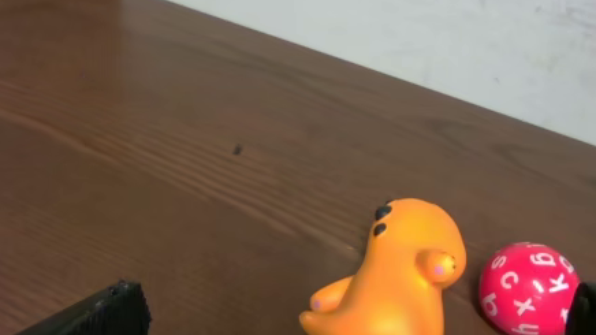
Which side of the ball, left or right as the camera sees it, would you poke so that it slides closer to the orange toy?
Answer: right
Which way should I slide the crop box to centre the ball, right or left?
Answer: right
